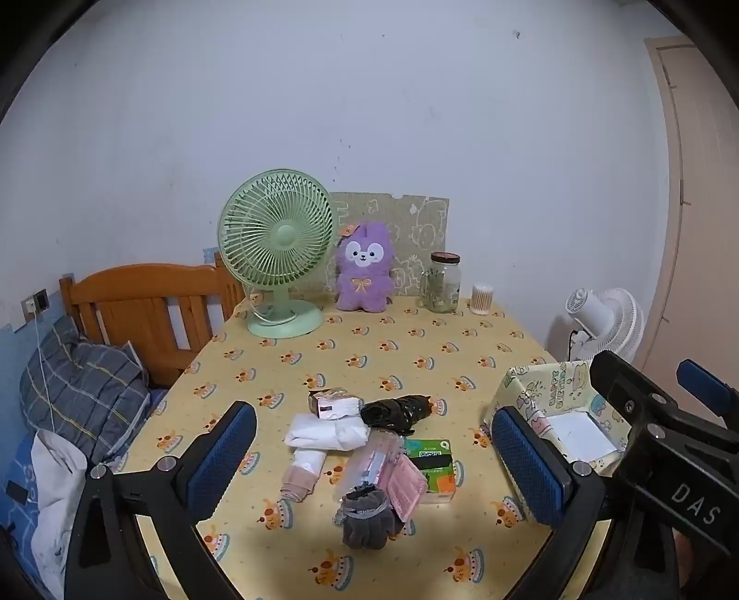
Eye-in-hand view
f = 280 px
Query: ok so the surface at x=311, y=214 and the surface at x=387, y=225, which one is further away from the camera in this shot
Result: surface at x=387, y=225
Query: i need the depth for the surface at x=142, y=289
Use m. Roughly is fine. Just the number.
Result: 0.69
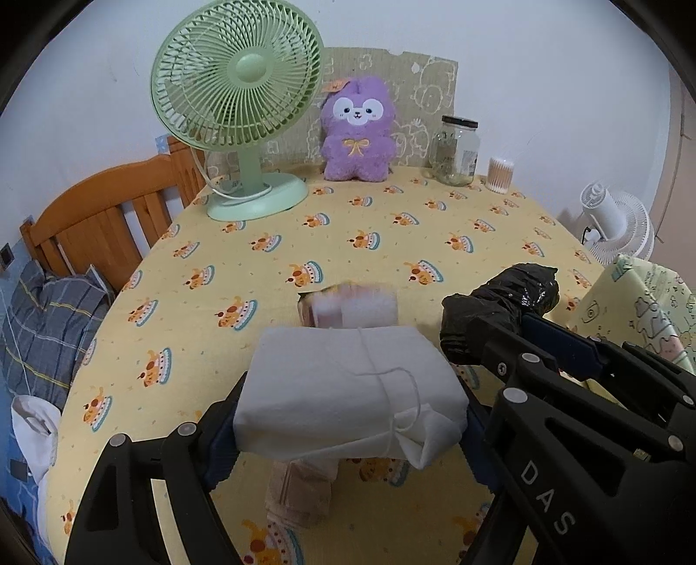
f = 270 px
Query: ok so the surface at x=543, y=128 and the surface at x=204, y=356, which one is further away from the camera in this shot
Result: surface at x=543, y=128
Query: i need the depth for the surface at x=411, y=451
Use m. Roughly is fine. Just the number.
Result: 0.08
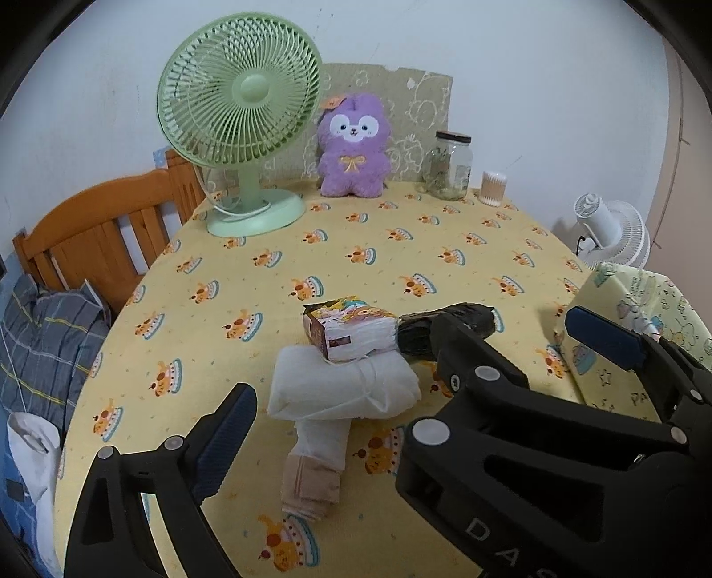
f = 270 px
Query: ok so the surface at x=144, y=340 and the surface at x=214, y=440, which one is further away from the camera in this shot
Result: surface at x=144, y=340
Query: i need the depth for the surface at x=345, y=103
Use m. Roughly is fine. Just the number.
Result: 0.42
